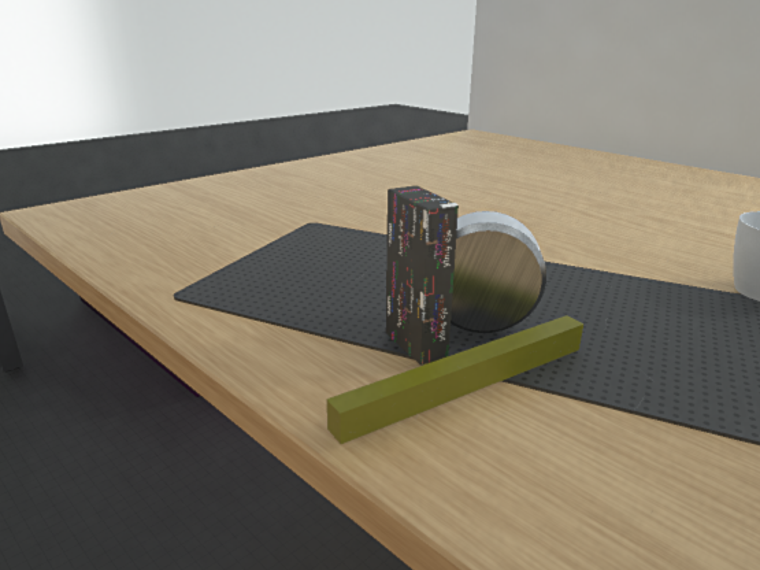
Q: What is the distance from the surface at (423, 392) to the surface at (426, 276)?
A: 2.9 inches
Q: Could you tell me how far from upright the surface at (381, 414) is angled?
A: 0 deg
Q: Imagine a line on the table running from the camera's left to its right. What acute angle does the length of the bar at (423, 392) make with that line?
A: 32 deg
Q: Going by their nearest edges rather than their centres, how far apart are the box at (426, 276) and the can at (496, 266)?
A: 0.2 inches
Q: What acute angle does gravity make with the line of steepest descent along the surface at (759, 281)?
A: 14 deg
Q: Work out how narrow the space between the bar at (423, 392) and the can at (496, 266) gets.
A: 0.7 inches
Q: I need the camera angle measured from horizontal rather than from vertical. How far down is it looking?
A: 24 deg
